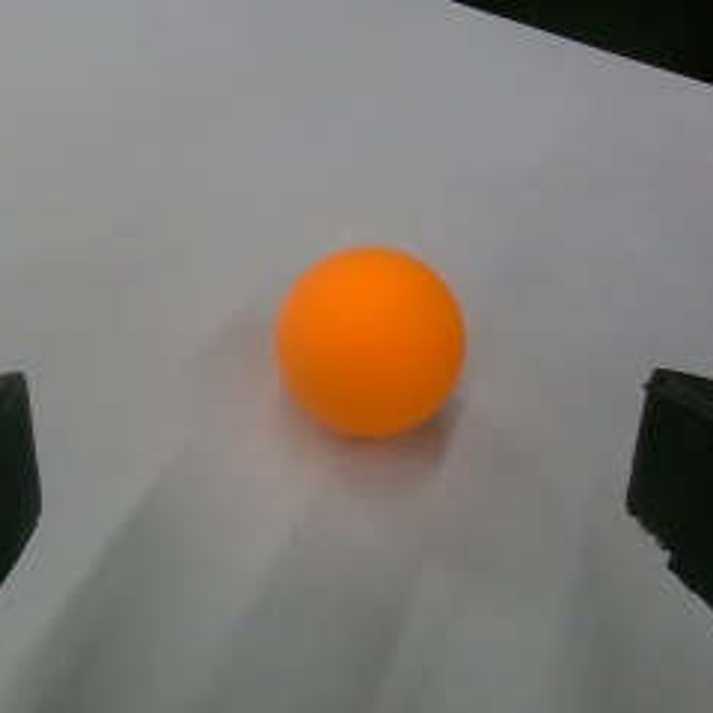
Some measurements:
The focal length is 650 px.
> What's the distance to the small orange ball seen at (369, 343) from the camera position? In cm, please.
About 12.2 centimeters.
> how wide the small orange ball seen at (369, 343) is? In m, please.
About 0.037 meters.
